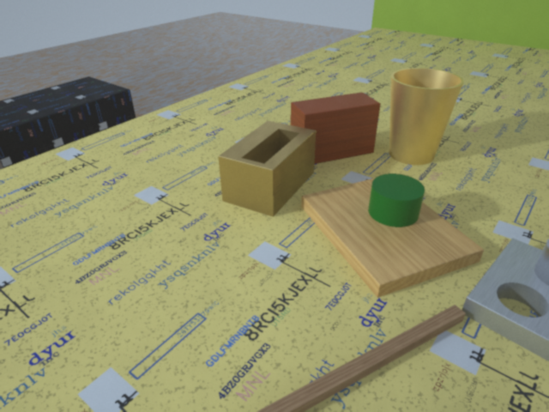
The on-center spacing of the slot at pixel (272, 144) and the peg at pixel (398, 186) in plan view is 141 millimetres.
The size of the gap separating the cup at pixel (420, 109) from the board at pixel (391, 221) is 62 millimetres.
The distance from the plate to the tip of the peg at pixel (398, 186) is 31 millimetres.
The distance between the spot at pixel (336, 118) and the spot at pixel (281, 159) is 123 millimetres.
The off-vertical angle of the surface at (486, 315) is 0°.
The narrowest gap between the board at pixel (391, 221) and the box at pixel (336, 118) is 77 millimetres.
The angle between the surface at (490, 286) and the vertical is 90°.
